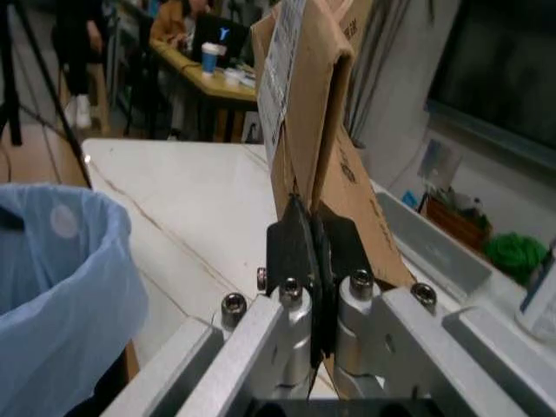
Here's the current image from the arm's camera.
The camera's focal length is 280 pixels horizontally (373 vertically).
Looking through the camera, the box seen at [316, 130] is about 112 millimeters away.
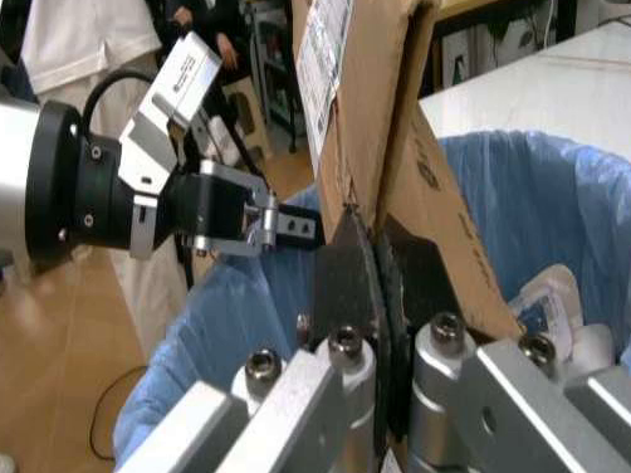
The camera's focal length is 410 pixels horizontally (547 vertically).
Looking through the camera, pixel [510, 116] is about 515 millimeters away.
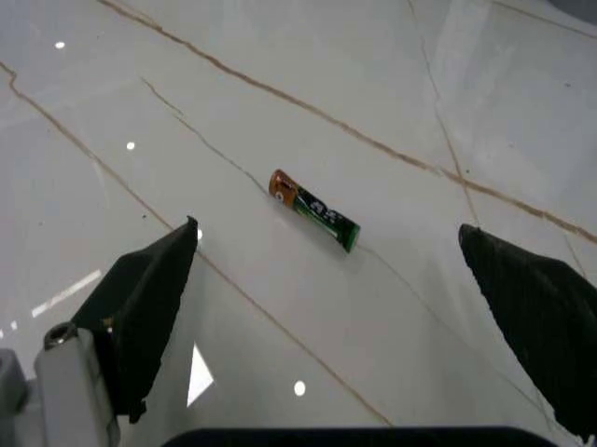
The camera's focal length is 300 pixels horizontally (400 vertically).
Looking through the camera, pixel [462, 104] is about 203 millimeters away.
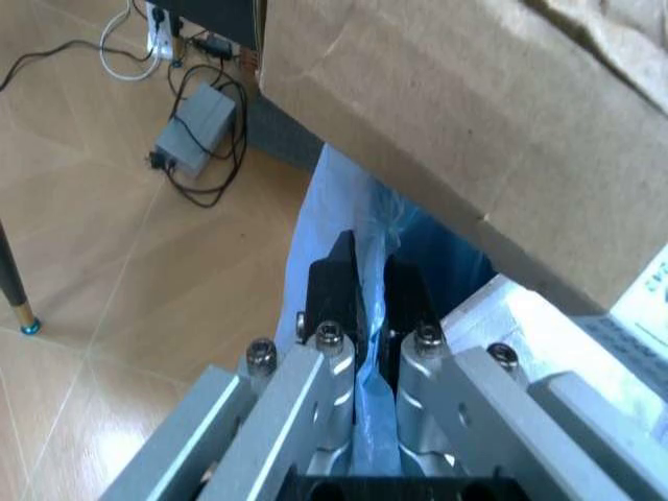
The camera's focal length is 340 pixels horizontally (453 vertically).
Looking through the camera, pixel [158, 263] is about 891 millimeters away.
